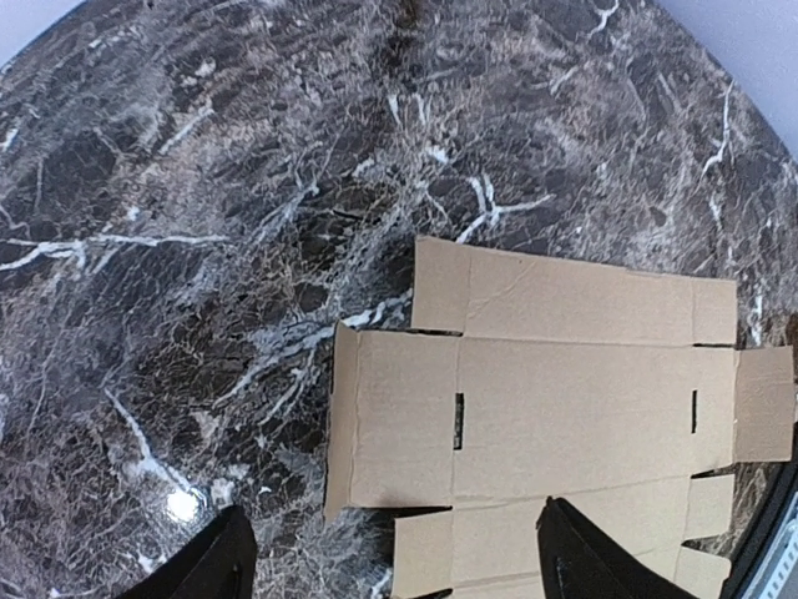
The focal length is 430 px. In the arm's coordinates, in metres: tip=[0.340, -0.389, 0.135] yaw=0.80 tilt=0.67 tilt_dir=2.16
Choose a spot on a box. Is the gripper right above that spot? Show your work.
Box: at (594, 386)
Going straight down, the gripper lands at: (358, 463)
Offset right in the image ≈ 0.138 m
Offset up in the image ≈ 0.035 m
Image right, in the arm's axes = (cos(yaw), sin(yaw)) = (cos(0.80), sin(0.80)) = (0.697, 0.717)
Image up, in the arm's axes = (-sin(yaw), cos(yaw)) = (-0.717, 0.697)
Move = offset right × image right + offset up × image up = 0.138 × (0.697, 0.717) + 0.035 × (-0.717, 0.697) = (0.071, 0.123) m
Target = tip + move = (0.340, -0.389) + (0.071, 0.123) = (0.411, -0.266) m
Length of the move = √(0.071² + 0.123²) = 0.142 m
Lined up (within 0.02 m)? 0.142 ≥ 0.02, so no
